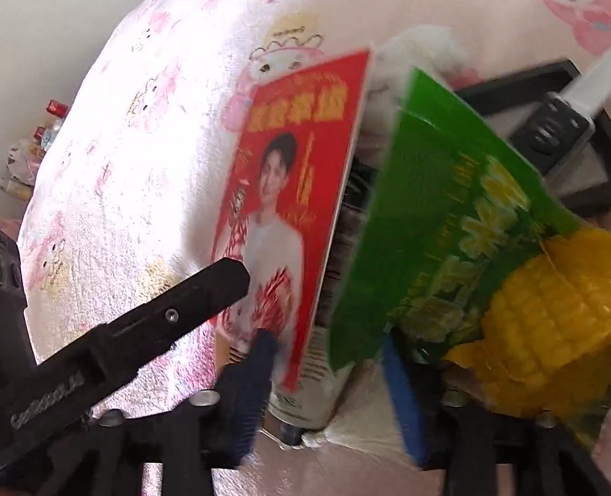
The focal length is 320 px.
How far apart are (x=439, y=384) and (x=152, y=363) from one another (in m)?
0.17

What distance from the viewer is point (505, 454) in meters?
0.06

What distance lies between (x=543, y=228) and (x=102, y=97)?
46.4 centimetres

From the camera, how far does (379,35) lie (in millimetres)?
142

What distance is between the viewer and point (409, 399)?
75 mm

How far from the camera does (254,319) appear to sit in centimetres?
12.4

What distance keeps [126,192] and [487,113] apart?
0.791 feet

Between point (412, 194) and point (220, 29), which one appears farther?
point (220, 29)

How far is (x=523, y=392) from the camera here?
6.7 centimetres

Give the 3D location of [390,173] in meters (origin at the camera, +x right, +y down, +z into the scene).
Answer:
(0.020, -0.018, 0.073)

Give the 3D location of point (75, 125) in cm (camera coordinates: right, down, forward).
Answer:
(-34.5, -18.2, 37.0)

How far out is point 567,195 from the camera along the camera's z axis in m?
0.09

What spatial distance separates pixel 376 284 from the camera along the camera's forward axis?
88 mm

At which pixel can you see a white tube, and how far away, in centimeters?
(306, 398), 12.0 centimeters

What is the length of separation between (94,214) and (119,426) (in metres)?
0.23

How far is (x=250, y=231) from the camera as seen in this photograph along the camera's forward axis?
5.18 inches

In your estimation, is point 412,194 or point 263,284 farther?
point 263,284

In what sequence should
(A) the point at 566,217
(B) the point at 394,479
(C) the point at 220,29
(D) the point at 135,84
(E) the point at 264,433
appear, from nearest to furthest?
(A) the point at 566,217
(B) the point at 394,479
(E) the point at 264,433
(C) the point at 220,29
(D) the point at 135,84

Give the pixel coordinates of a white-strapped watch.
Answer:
(563, 125)
